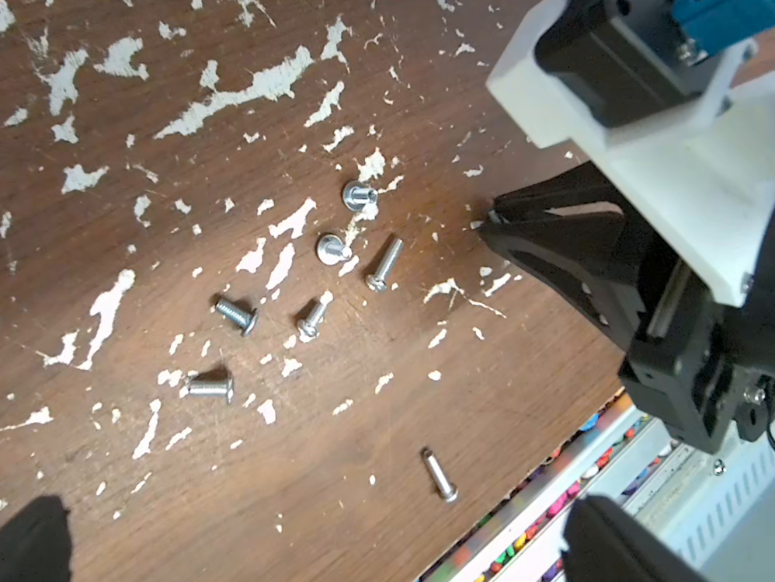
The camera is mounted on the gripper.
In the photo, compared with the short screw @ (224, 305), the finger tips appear lower.
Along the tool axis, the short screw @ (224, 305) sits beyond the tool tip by 10 cm.
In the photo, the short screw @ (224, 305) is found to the left of the gripper.
